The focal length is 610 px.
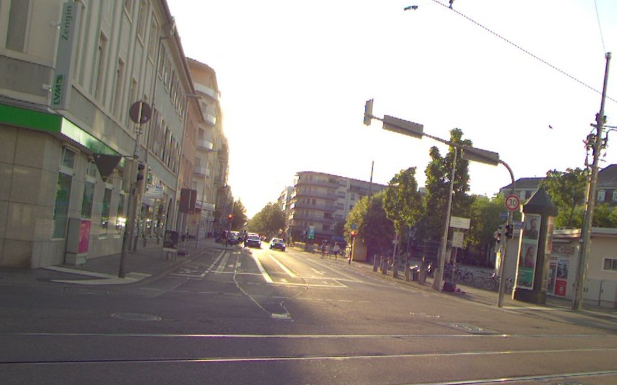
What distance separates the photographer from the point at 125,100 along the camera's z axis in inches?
952

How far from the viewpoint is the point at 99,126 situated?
20631mm

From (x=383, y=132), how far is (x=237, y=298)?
8.67 metres

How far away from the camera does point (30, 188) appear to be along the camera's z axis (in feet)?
49.4

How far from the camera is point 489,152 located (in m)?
23.3

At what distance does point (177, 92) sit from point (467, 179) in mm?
19062

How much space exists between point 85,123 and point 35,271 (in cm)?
535

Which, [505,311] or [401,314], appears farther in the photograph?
[505,311]

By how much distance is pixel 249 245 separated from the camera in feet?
194

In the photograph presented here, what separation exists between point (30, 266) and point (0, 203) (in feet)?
5.20

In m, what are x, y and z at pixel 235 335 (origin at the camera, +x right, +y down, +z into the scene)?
(-1.12, 2.14, 9.29)

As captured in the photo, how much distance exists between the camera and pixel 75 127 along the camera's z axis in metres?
17.9

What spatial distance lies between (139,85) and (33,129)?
41.7ft

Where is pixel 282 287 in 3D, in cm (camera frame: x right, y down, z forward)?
(-92, 328, 2156)

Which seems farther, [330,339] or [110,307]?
[110,307]

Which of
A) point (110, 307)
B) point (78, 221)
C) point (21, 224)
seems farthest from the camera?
point (78, 221)

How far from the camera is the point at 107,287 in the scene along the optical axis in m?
14.8

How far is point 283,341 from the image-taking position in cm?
921

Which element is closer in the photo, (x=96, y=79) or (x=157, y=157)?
(x=96, y=79)

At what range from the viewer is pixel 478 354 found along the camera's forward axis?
10.1 metres

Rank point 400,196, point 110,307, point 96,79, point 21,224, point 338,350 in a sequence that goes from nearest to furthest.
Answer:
1. point 338,350
2. point 110,307
3. point 21,224
4. point 96,79
5. point 400,196

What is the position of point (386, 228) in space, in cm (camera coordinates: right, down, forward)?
(839, 378, 6423)

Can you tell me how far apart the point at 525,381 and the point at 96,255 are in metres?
17.3
